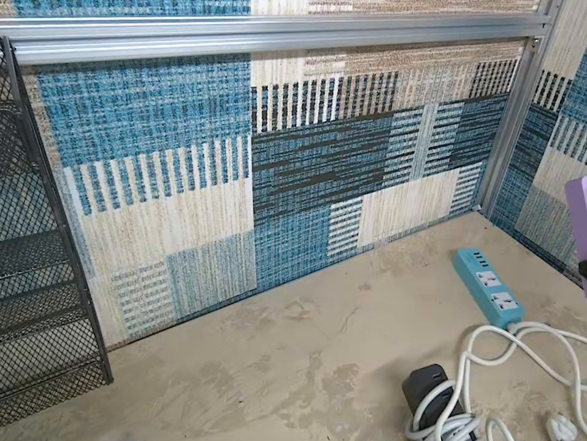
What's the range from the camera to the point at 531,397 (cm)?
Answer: 52.9 cm
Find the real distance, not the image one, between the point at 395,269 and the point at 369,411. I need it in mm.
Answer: 270 mm
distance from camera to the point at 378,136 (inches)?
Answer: 25.8 in
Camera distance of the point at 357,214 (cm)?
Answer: 72.1 cm
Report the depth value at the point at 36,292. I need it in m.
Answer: 0.489 m
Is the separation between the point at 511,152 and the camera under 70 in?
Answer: yes
